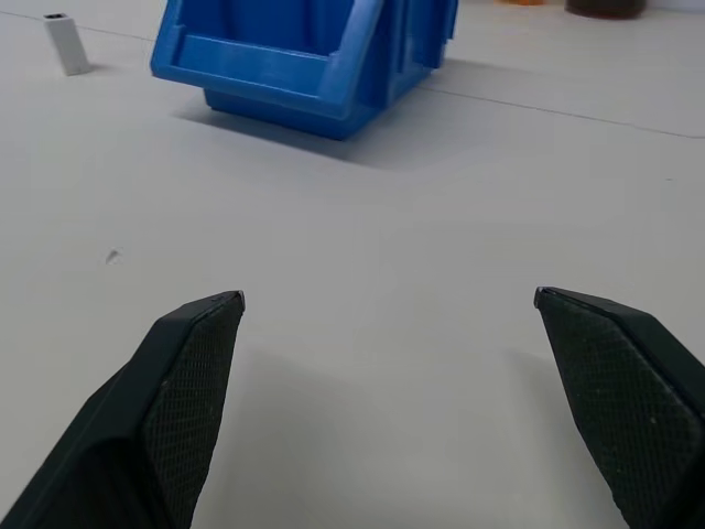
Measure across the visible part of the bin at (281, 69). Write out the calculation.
Real span: about 17.7 cm
Edge pixels: (152, 69), (432, 69)
Span in the image = 432 - 152 = 280 px
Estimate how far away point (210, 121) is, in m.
0.254
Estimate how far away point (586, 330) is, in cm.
8.3
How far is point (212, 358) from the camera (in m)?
0.082
